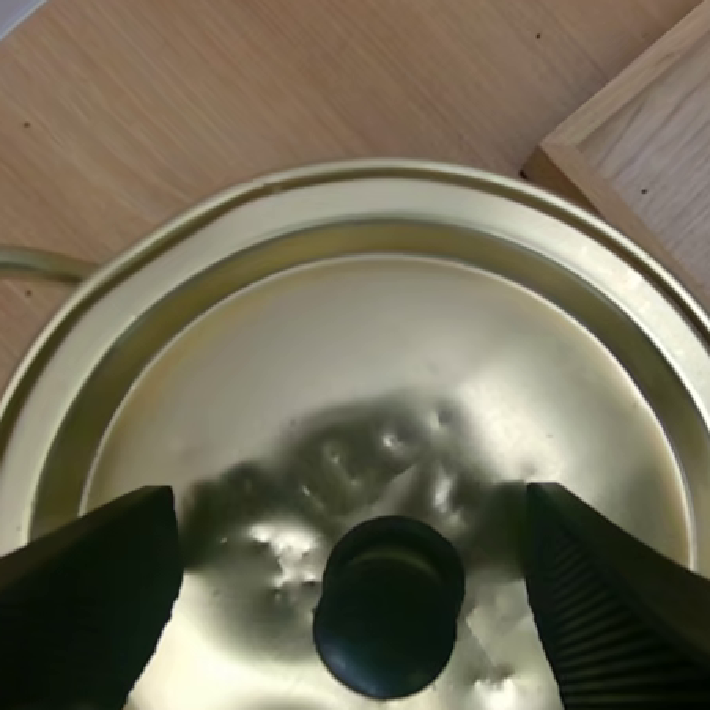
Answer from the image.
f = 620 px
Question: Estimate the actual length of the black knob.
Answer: Roughly 0.033 metres

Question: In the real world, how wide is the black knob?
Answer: Roughly 0.022 metres

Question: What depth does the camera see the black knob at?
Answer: Roughly 0.098 metres

